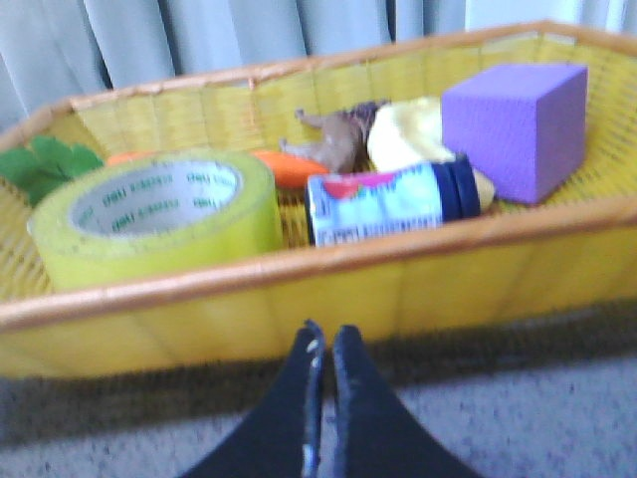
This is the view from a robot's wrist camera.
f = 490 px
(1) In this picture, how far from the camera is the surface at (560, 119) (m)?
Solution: 0.270 meters
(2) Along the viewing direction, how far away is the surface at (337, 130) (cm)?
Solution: 34.8 centimeters
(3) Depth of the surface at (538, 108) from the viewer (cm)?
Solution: 25.2 centimeters
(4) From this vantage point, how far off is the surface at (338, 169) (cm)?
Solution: 32.6 centimeters
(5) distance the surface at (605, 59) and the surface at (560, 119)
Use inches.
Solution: 3.1 inches
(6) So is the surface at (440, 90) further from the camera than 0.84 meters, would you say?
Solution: no
